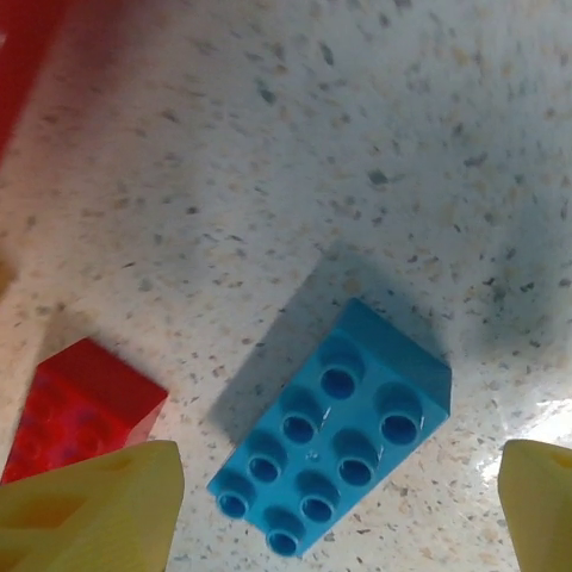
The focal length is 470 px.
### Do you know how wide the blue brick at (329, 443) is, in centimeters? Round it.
3

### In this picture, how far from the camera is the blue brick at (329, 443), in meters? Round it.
0.11

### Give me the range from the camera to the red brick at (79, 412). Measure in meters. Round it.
0.13

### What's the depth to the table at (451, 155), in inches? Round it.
4

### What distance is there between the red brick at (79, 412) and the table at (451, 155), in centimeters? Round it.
12

